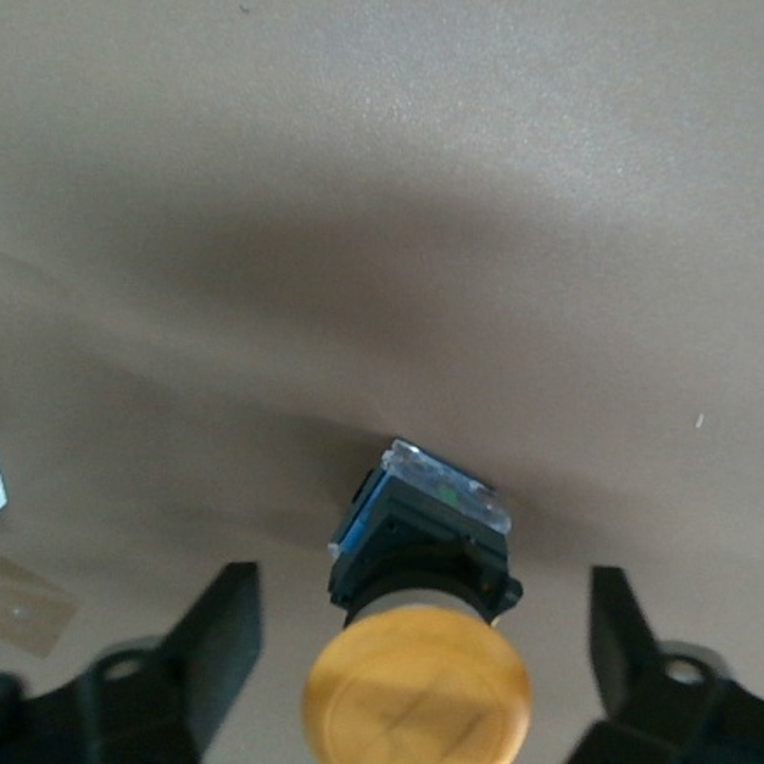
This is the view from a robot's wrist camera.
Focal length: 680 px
What's the spacing between the jaw tips and the yellow button? ~2 inches
